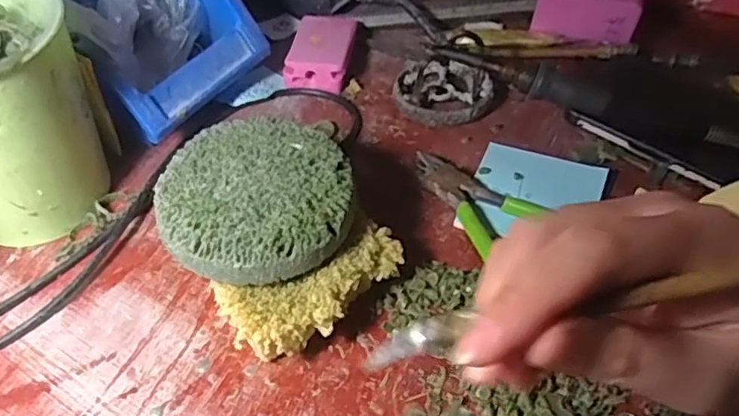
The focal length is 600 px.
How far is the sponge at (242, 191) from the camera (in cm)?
31.9
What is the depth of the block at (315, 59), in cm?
46.5
